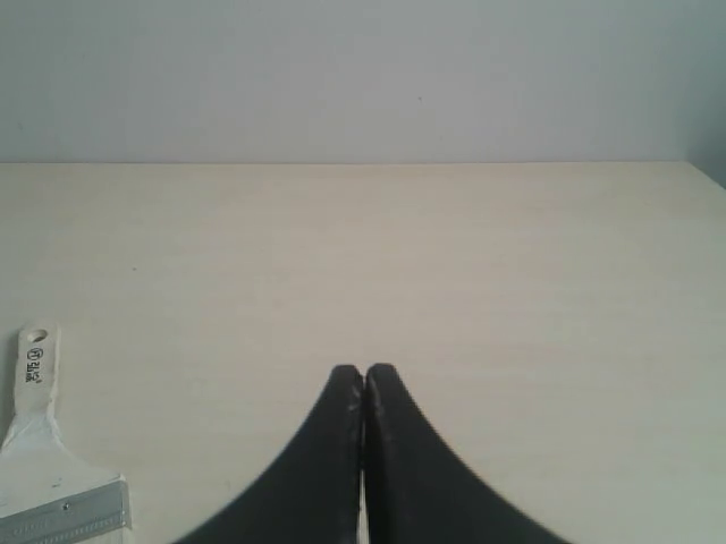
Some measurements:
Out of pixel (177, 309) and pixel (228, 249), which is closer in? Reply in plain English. The closer one is pixel (177, 309).
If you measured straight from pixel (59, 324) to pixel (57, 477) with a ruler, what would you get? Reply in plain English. About 14.3cm apart.
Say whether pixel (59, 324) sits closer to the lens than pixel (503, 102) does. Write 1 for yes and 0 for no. 1
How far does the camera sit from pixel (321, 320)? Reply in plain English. About 43.2cm from the camera.
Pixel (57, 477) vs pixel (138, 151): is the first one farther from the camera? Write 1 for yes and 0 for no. 0
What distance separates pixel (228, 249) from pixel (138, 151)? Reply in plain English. Close to 24.6cm.
